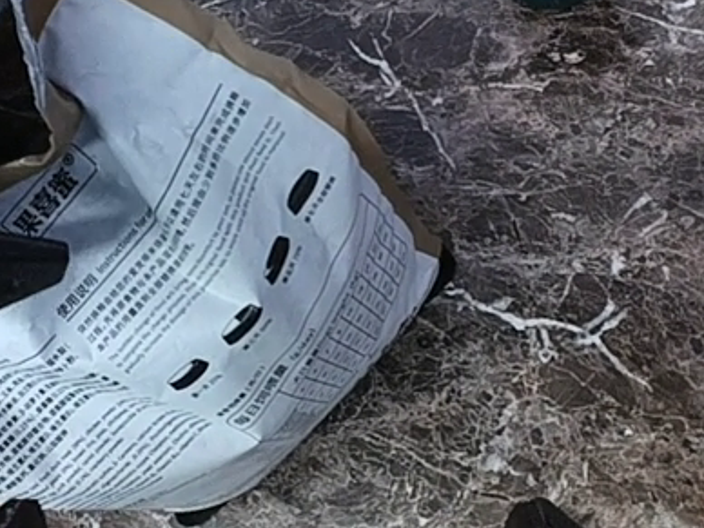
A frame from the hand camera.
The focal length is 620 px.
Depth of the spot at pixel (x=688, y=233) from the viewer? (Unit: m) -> 0.344 metres
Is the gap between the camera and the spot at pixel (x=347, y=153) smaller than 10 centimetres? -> No
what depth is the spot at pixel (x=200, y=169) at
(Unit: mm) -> 201 millimetres
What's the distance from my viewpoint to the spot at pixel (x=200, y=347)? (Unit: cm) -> 21.9 centimetres
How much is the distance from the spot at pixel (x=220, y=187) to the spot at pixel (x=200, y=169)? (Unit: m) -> 0.009 metres
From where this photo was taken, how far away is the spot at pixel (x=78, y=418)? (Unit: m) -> 0.224 metres
